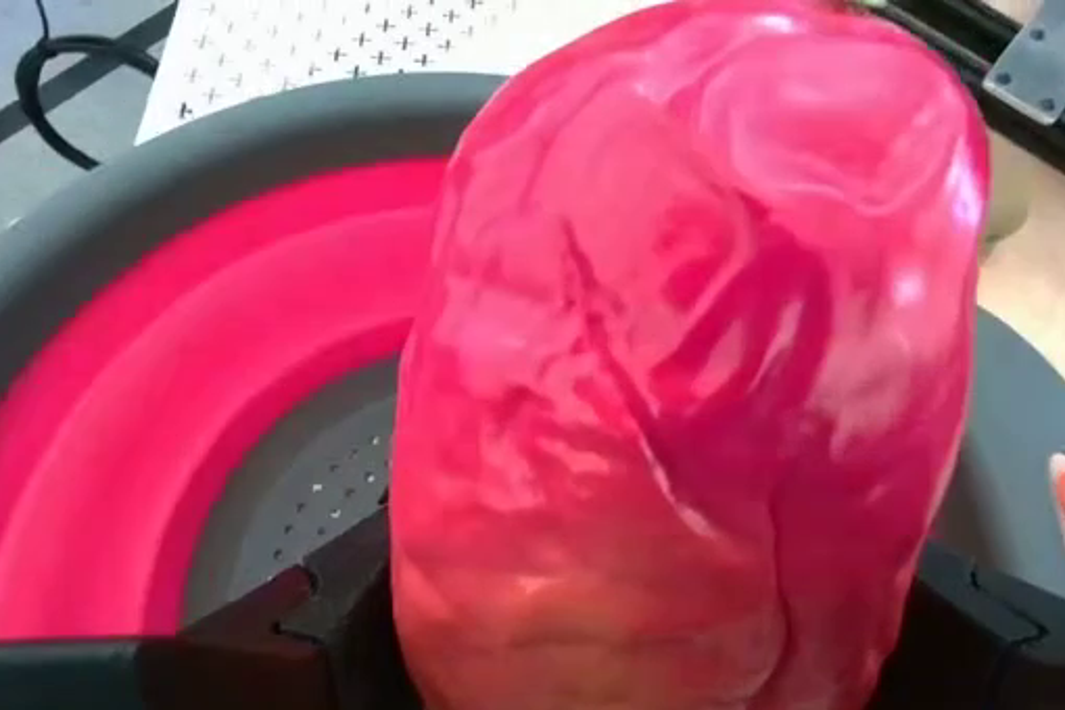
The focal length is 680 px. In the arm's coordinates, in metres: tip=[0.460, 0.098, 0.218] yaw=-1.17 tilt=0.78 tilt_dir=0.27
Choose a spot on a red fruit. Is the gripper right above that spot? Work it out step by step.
Red fruit: at (698, 358)
Where the gripper would land: (610, 500)
Offset right in the image ≈ -0.003 m
Offset up in the image ≈ -0.001 m
Image right, in the arm's axes = (cos(yaw), sin(yaw)) = (cos(-1.17), sin(-1.17)) = (0.390, -0.921)
Image up, in the arm's axes = (-sin(yaw), cos(yaw)) = (0.921, 0.390)
Move = offset right × image right + offset up × image up = -0.003 × (0.390, -0.921) + (-0.001) × (0.921, 0.390) = (-0.002, 0.002) m
Target = tip + move = (0.460, 0.098) + (-0.002, 0.002) = (0.458, 0.100) m
Distance to move = √((-0.002)² + 0.002²) = 0.003 m
Lined up (within 0.02 m)? 0.003 < 0.02, so yes
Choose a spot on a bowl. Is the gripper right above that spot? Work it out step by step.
Bowl: at (124, 397)
Where the gripper would land: (610, 500)
Offset right in the image ≈ -0.095 m
Offset up in the image ≈ 0.027 m
Image right, in the arm's axes = (cos(yaw), sin(yaw)) = (cos(-1.17), sin(-1.17)) = (0.390, -0.921)
Image up, in the arm's axes = (-sin(yaw), cos(yaw)) = (0.921, 0.390)
Move = offset right × image right + offset up × image up = -0.095 × (0.390, -0.921) + 0.027 × (0.921, 0.390) = (-0.012, 0.098) m
Target = tip + move = (0.460, 0.098) + (-0.012, 0.098) = (0.448, 0.196) m
Distance to move = √((-0.012)² + 0.098²) = 0.099 m
Lined up (within 0.02 m)? 0.099 ≥ 0.02, so no
